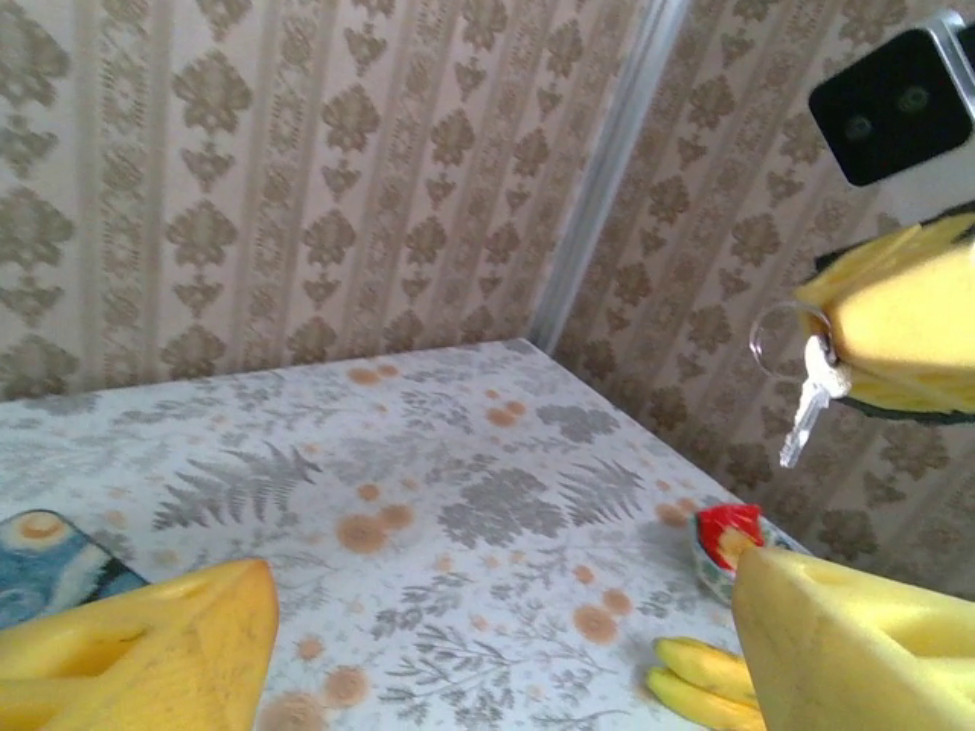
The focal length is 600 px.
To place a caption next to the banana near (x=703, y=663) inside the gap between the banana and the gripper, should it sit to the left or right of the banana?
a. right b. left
b.
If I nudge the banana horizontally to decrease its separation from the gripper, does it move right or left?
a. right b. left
b.
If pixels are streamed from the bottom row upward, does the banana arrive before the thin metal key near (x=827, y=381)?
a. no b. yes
b.
